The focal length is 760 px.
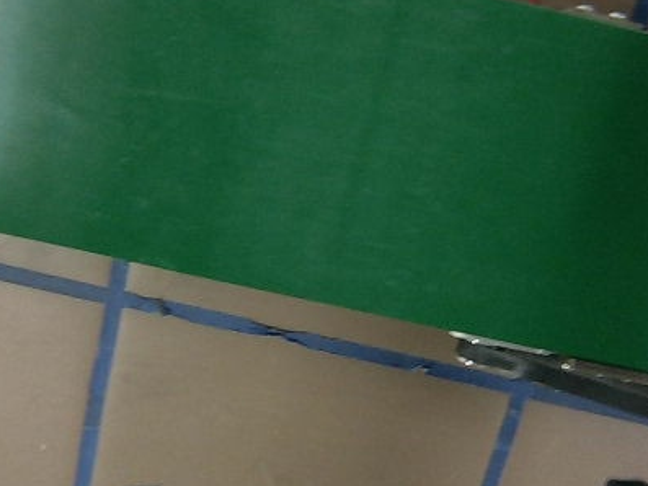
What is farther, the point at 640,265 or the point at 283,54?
the point at 640,265

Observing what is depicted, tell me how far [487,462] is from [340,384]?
0.10 meters

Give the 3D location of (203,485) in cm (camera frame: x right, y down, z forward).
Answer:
(-7.3, 14.6, 46.1)

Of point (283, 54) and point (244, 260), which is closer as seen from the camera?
point (283, 54)

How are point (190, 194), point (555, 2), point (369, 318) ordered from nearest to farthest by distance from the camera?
point (190, 194) < point (555, 2) < point (369, 318)

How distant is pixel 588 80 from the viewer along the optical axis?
324mm

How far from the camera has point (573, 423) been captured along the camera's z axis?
44.9cm

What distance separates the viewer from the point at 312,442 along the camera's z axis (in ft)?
1.49

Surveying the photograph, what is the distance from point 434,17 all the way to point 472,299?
12.7cm

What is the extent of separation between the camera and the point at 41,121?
332mm

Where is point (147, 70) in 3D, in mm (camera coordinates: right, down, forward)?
(-76, -74, 327)

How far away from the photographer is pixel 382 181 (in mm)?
339

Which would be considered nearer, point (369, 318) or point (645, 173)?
point (645, 173)

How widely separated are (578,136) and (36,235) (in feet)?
0.80

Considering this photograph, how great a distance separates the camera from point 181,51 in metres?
0.33

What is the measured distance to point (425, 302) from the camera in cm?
35.1

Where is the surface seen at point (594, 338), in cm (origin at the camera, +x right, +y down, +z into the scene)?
(12.6, 4.4, 35.4)

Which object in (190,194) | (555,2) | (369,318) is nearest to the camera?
(190,194)

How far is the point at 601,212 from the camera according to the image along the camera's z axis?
341mm

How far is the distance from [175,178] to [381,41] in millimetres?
108

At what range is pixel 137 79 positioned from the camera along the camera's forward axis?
32.8cm

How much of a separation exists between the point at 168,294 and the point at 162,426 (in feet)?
0.27
